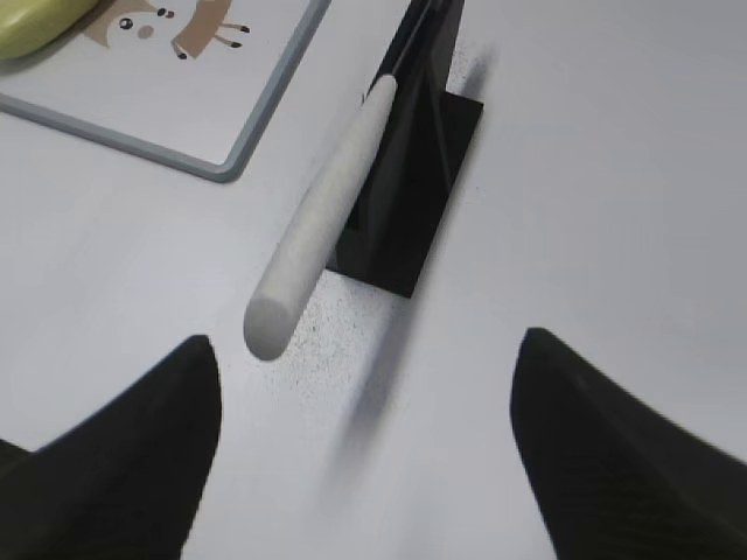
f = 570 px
Input: Find the left/right offset of the banana at (32, 23) relative to the tips of the gripper. In centimetres, please. No need to be exact.
Output: Left: 22 centimeters
Input: how much left or right till im lined up with the handle at (281, 296)
In centimetres, please. No need to be exact.
Output: Left: 3 centimeters
Input: would 4.1 centimeters of forward travel leave the gripper short of the handle at (281, 296)
Output: Yes
Input: Which direction, up or down in its own view, must the hand go to point right at the banana at (32, 23)?
Output: Up
Input: What advance is still needed to bring the fingertips level with the banana at (32, 23) in centimetres? No need to be exact.
Output: 33 centimeters
